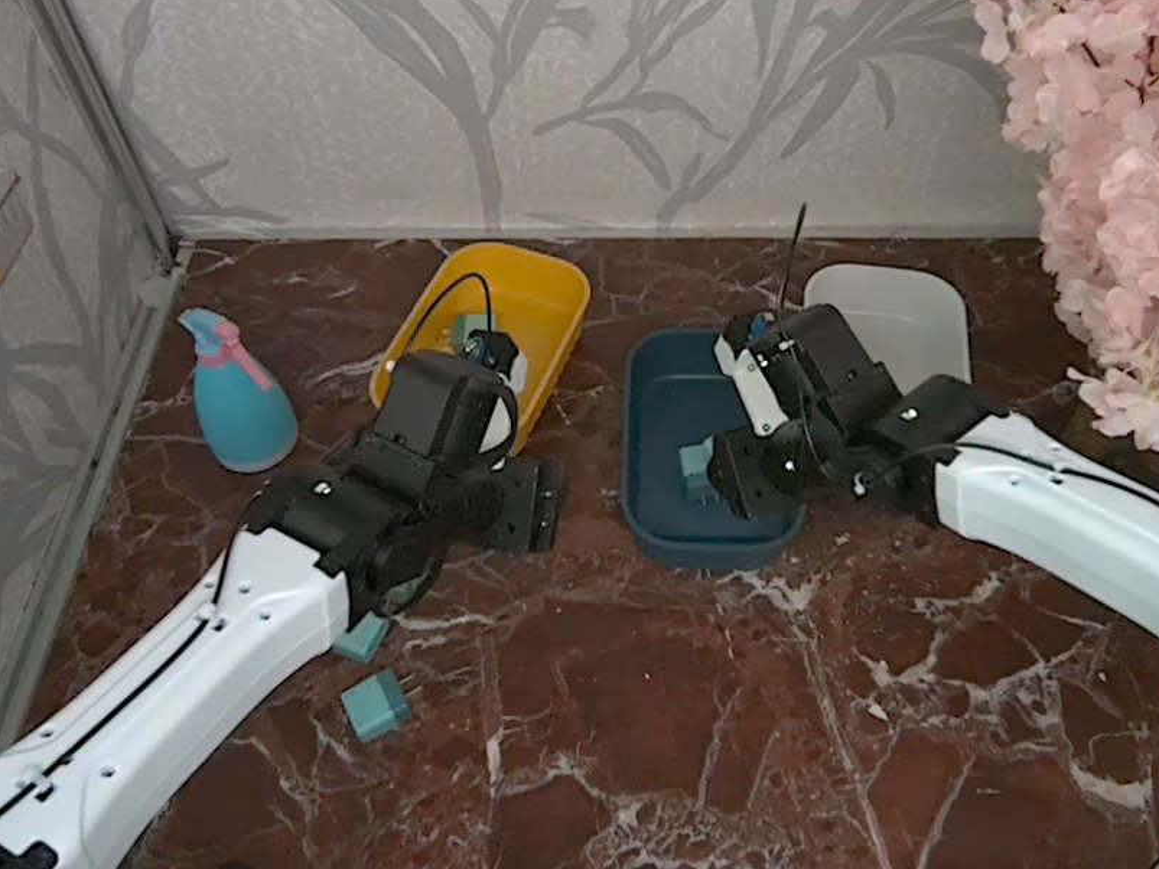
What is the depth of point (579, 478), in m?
1.029
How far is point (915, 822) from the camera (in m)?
0.829
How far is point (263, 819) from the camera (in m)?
0.832
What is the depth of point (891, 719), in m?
0.883
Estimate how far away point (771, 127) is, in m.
1.168
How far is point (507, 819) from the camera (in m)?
0.828
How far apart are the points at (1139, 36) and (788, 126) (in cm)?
48.6
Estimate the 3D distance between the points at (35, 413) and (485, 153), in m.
0.525
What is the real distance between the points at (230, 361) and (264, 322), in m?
0.250
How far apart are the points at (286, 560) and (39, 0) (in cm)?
72.5
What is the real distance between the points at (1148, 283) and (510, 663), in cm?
58.8
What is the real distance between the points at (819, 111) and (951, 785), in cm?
67.6
